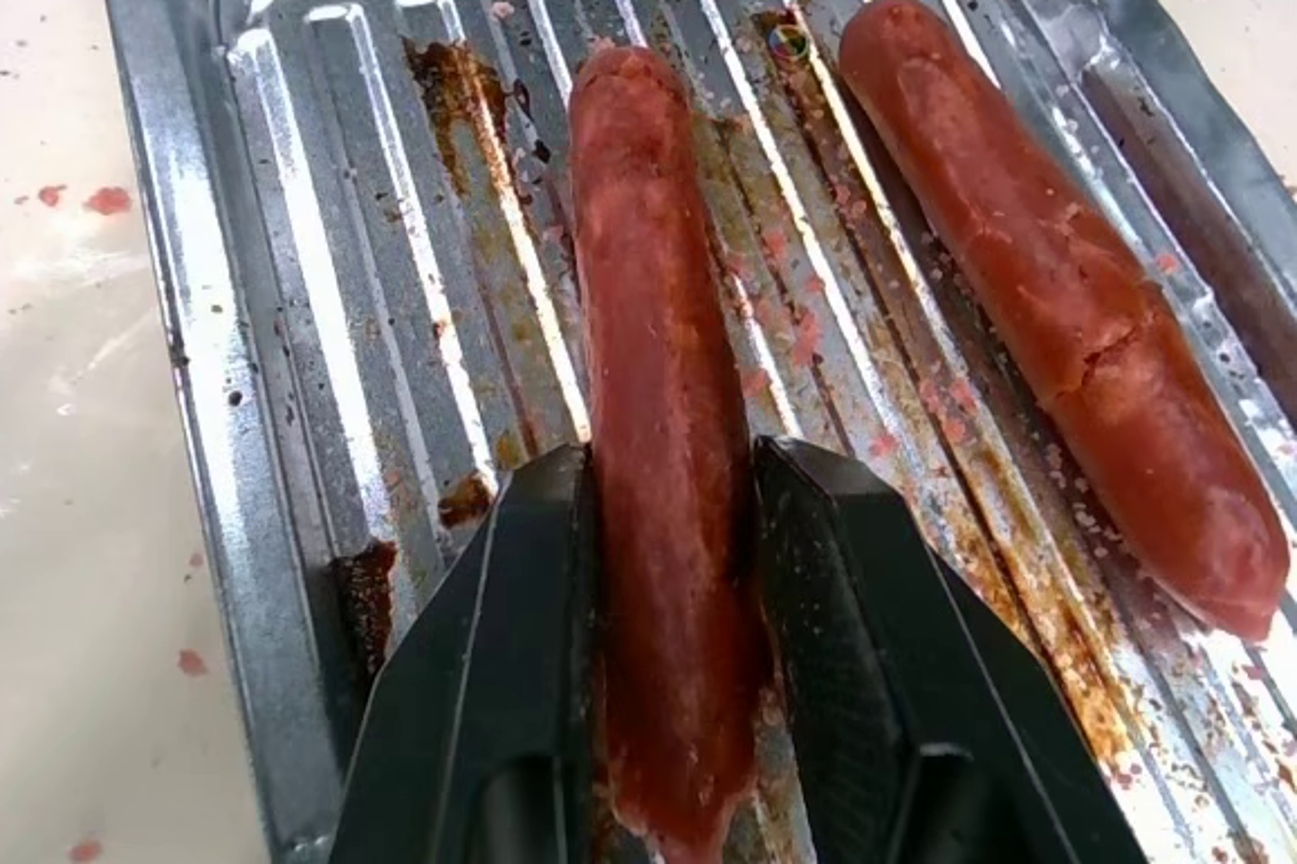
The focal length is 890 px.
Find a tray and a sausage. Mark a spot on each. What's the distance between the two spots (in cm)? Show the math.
Tray: at (353, 39), depth ≈ 13.1 cm
Sausage: at (1091, 335), depth ≈ 11.4 cm
Offset across the image ≈ 11.1 cm
Depth offset = 13.1 − 11.4 = 1.7 cm
Total distance = √(offset across the image² + depth offset²) = √(11.1² + 1.7²) = 11.2 cm
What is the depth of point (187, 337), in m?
0.103
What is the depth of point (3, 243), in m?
0.114
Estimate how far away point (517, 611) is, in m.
0.066
